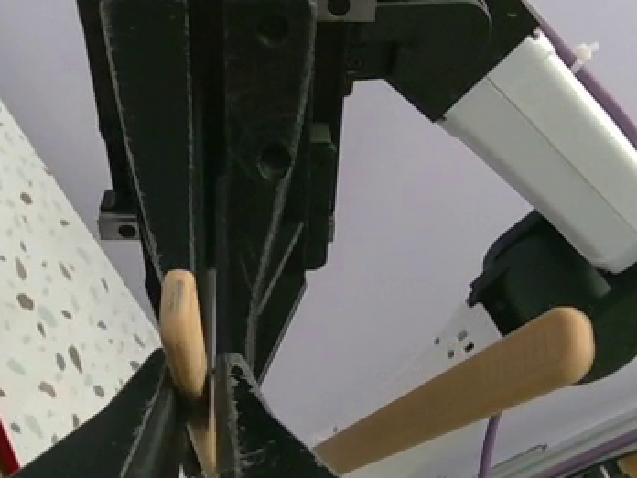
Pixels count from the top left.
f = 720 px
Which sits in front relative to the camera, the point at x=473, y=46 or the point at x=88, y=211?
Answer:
the point at x=473, y=46
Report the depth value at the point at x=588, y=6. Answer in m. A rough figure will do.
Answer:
roughly 0.76m
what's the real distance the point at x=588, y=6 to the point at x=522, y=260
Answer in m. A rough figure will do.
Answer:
roughly 0.41m
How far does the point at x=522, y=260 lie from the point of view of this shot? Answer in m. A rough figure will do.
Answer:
roughly 0.48m
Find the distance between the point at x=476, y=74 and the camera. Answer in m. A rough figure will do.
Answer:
roughly 0.31m
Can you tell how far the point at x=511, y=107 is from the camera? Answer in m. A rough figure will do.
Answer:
roughly 0.33m
